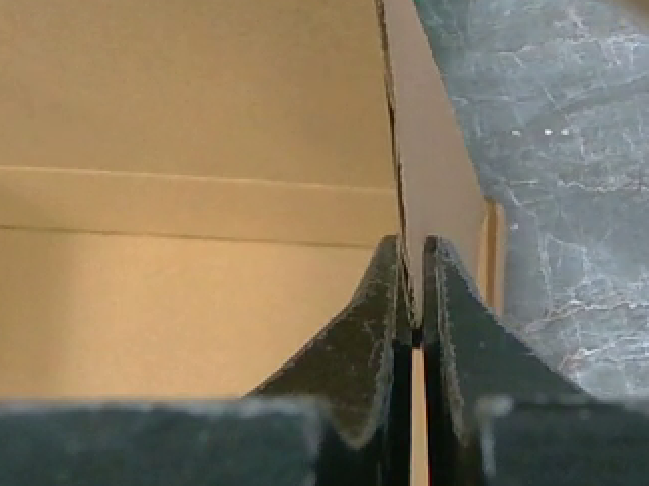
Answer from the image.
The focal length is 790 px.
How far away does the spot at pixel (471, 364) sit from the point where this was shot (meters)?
0.089 m
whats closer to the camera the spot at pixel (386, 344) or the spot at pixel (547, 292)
the spot at pixel (386, 344)
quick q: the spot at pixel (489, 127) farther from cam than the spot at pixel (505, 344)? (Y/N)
Y
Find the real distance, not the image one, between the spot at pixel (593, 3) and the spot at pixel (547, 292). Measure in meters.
0.136 m
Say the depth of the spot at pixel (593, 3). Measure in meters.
0.339 m
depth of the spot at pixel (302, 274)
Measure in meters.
0.324 m
